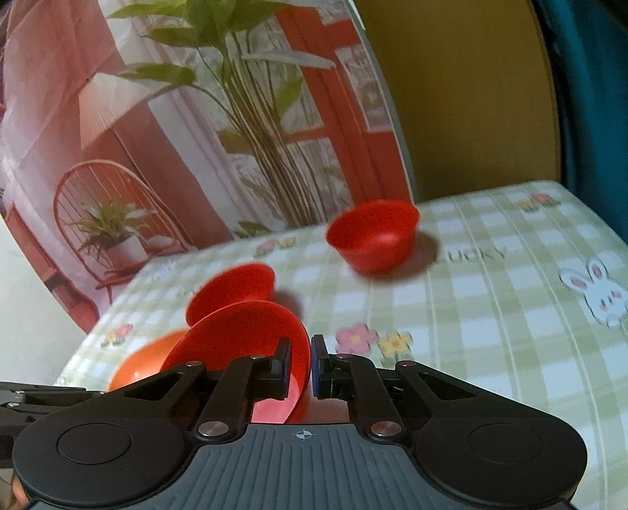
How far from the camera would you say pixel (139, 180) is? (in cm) 56.3
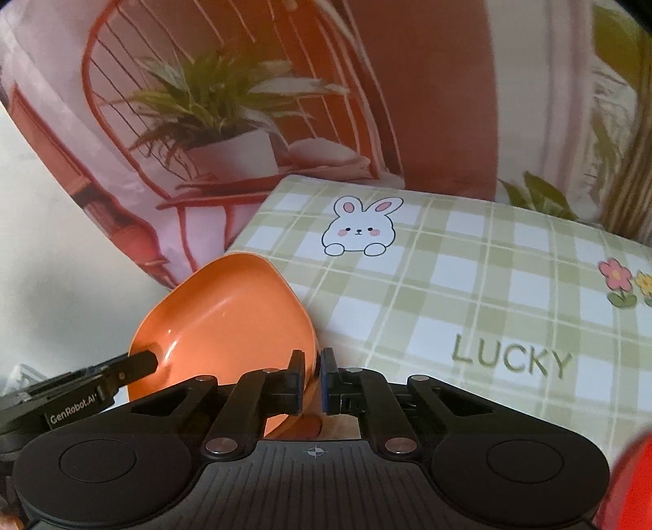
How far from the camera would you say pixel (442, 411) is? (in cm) 6.7
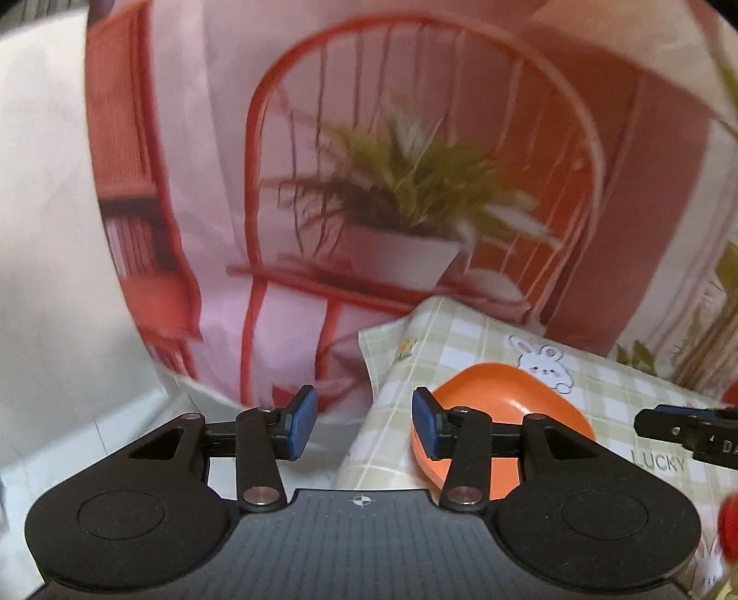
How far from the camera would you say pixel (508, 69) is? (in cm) 22.5
